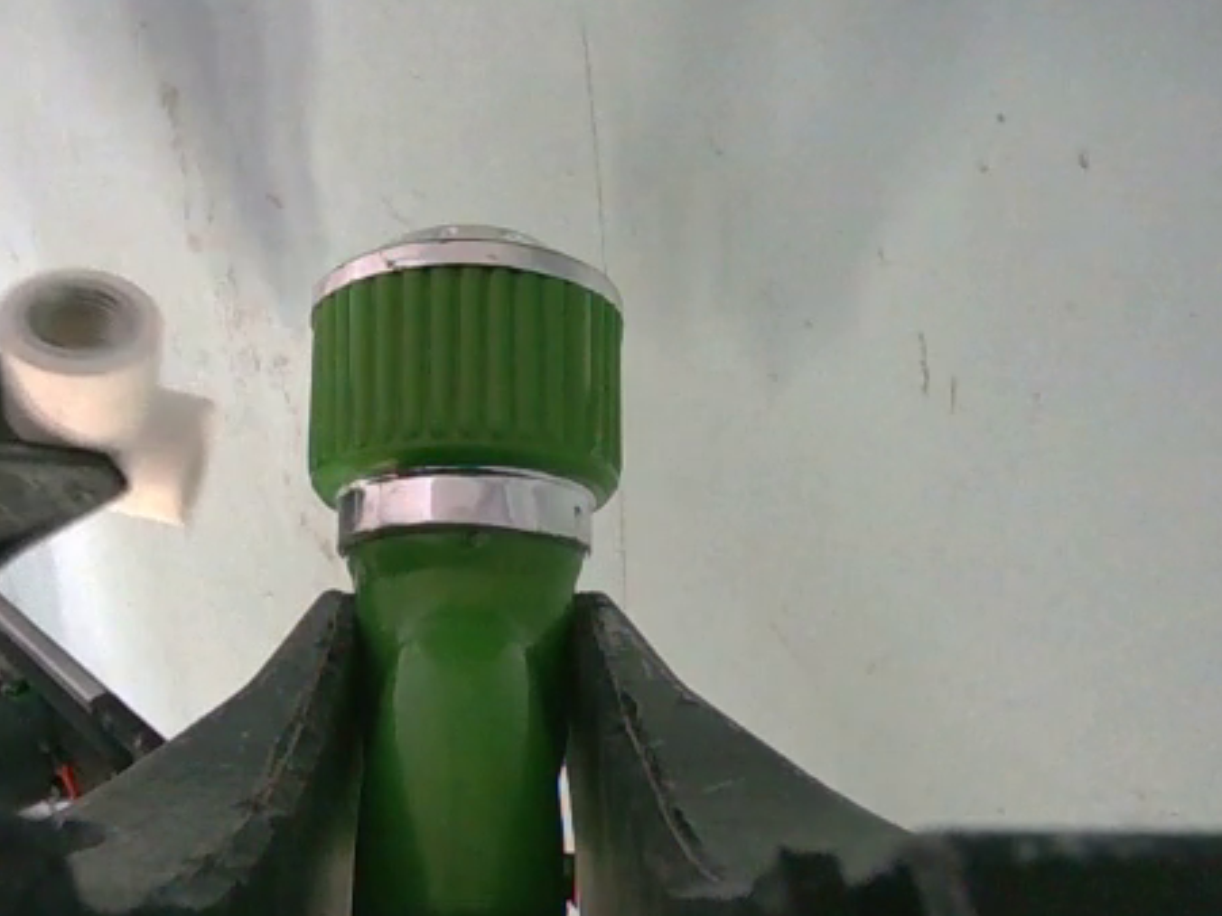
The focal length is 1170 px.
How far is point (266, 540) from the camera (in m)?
0.38
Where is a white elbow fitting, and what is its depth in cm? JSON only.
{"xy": [77, 318], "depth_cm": 28.1}
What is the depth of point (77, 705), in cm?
58.0
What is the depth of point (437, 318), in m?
0.12
